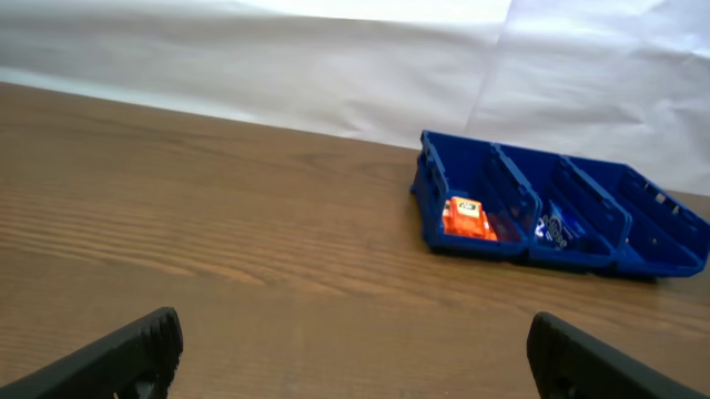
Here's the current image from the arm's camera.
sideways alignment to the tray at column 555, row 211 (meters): right: 0.230
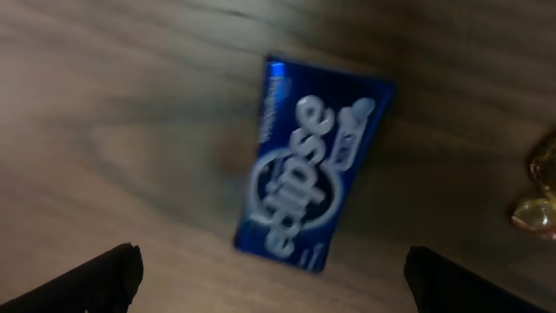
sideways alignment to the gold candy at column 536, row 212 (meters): right: 0.098
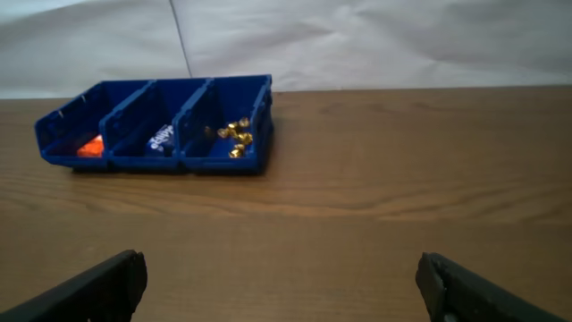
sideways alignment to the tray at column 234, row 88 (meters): left: 0.086
